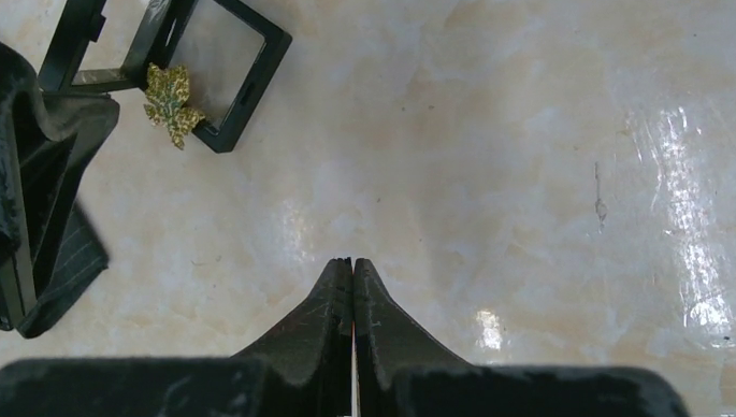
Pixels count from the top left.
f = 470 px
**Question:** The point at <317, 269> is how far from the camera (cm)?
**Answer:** Estimated at 23.2cm.

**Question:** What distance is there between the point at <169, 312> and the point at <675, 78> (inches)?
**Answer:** The distance is about 10.8in.

